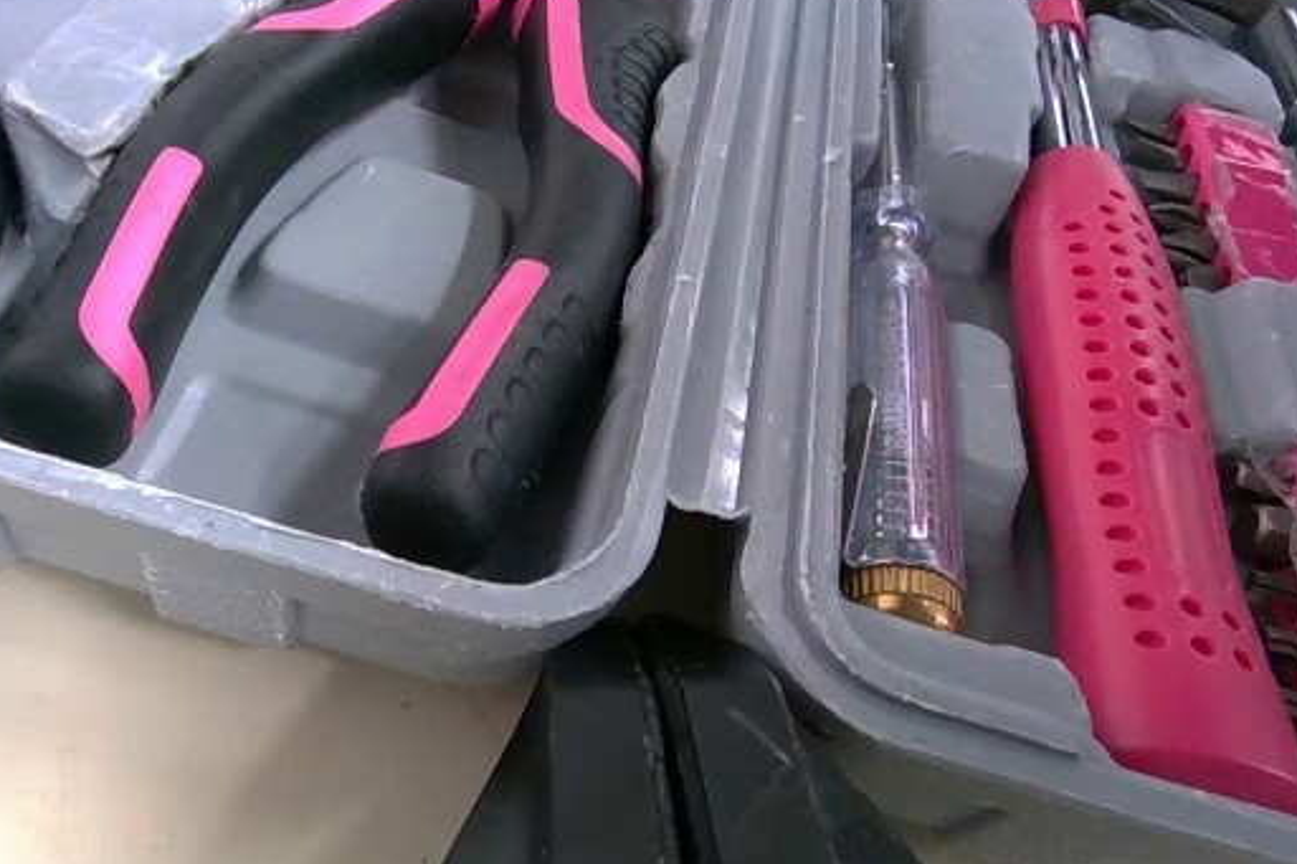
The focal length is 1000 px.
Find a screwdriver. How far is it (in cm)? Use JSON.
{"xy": [1164, 657], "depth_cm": 9.1}
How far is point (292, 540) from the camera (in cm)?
7.4
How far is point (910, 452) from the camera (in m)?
0.102
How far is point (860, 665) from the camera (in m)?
0.082
